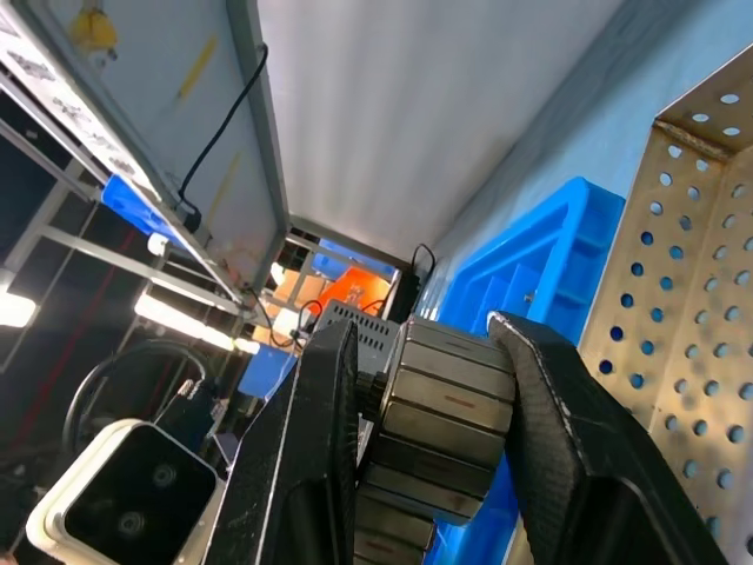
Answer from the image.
1. What gripper opening do I need for the ribbed roller near (x=435, y=447), in centimetres?
2.2 cm.
2. How long is the ribbed roller near (x=435, y=447) please, in centimetres?
3.5 cm.
3. depth of the ribbed roller near (x=435, y=447)
Answer in centimetres.
8.2 cm.
